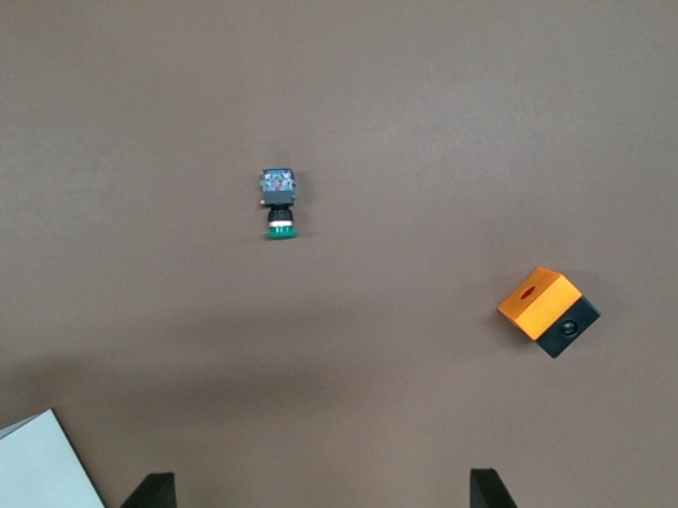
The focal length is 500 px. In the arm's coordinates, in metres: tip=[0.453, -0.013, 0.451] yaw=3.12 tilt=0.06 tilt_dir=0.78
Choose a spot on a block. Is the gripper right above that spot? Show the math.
Block: pixel (548, 310)
Spot straight below the gripper: (360, 286)
Gap right in the picture ≈ 0.204 m
Gap up in the picture ≈ -0.017 m
Picture right, in the arm's axes = (cos(yaw), sin(yaw)) = (cos(3.12), sin(3.12)) = (-1.000, 0.022)
Picture up, in the arm's axes = (-sin(yaw), cos(yaw)) = (-0.022, -1.000)
Move = gap right · picture right + gap up · picture up = 0.204 · (-1.000, 0.022) + (-0.017) · (-0.022, -1.000) = (-0.204, 0.021) m
New position = tip + move = (0.453, -0.013) + (-0.204, 0.021) = (0.249, 0.008) m
Distance to move = √((-0.204)² + 0.021²) = 0.205 m
Lined up (within 0.02 m)? 0.205 ≥ 0.02, so no
